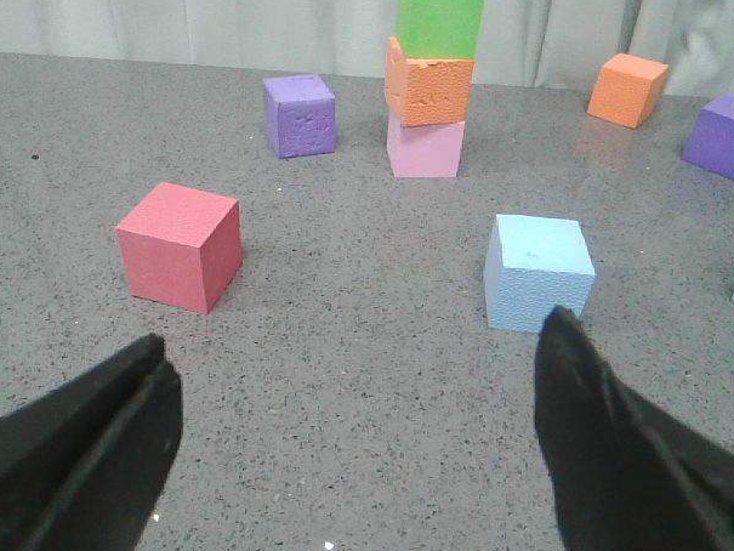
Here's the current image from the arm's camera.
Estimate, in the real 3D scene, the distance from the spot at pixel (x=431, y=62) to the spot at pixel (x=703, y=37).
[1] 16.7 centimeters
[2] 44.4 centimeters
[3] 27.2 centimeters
[2]
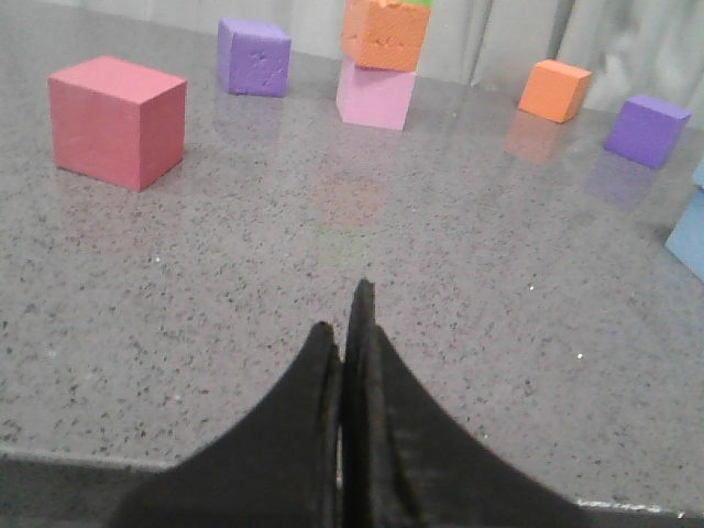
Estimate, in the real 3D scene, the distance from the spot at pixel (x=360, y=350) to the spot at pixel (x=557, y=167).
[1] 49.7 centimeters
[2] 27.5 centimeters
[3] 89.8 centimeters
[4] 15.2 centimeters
[1]
